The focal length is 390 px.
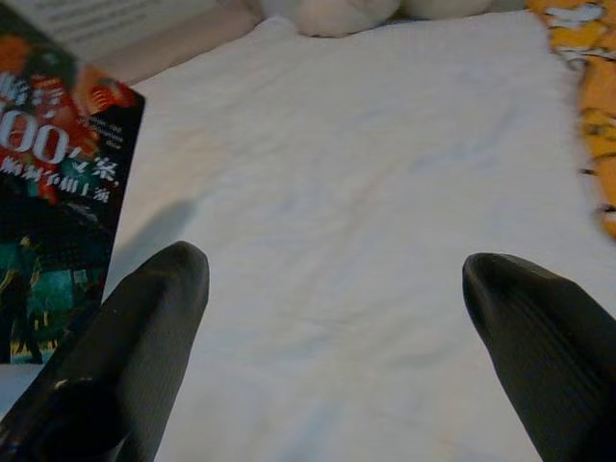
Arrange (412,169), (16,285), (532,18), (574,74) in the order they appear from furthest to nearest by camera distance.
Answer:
(532,18)
(574,74)
(412,169)
(16,285)

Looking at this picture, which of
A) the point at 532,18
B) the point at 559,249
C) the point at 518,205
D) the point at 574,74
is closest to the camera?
the point at 559,249

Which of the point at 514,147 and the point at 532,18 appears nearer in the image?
the point at 514,147

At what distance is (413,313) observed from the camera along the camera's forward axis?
244mm

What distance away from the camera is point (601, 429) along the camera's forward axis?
6.1 centimetres

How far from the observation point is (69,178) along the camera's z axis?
25.1 cm

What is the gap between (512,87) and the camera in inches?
21.18

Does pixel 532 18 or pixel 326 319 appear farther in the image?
pixel 532 18

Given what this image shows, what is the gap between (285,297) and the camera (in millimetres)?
267

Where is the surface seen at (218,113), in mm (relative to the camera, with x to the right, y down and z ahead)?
(-134, -175, 589)

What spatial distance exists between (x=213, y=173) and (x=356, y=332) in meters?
0.265

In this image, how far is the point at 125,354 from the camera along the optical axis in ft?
0.197

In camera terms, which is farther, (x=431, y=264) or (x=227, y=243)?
(x=227, y=243)

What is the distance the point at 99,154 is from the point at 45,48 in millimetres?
70

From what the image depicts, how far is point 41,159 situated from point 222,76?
0.593 m

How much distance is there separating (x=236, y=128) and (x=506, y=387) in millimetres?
499

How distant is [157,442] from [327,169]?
358 mm

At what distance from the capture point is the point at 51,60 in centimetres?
24.9

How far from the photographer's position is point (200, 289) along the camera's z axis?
9.8 cm

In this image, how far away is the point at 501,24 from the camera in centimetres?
82.4

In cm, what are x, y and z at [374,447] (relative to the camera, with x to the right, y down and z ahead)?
(3.3, 10.4, 18.6)

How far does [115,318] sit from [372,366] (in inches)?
7.07

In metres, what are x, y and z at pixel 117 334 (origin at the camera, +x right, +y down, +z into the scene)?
(-0.030, 0.017, 0.062)
